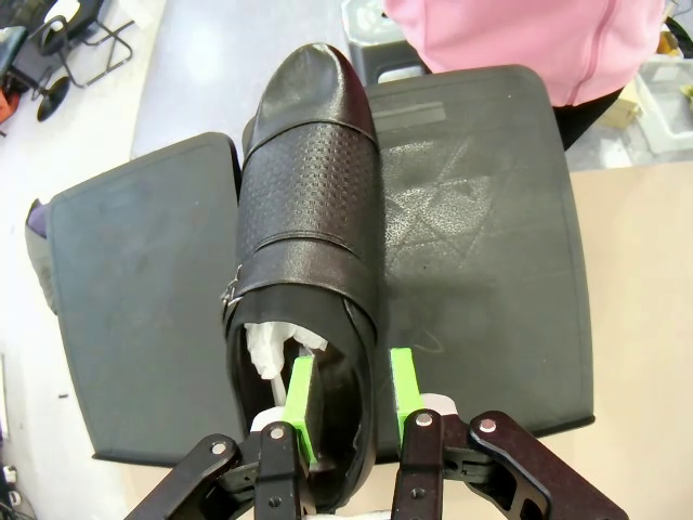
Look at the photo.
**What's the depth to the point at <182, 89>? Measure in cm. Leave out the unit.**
165.4

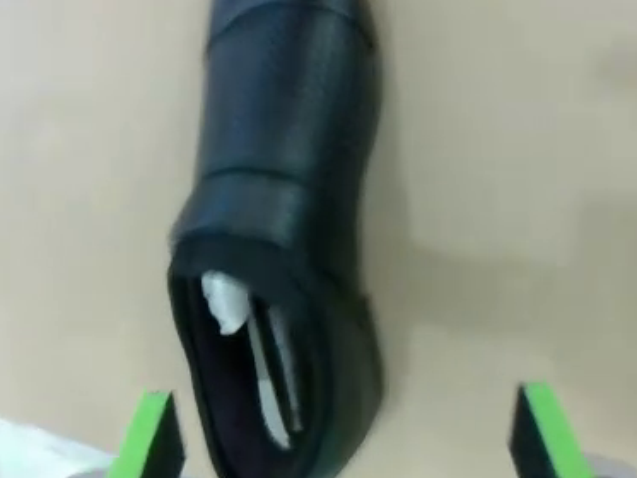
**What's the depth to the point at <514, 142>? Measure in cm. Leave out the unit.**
26.3

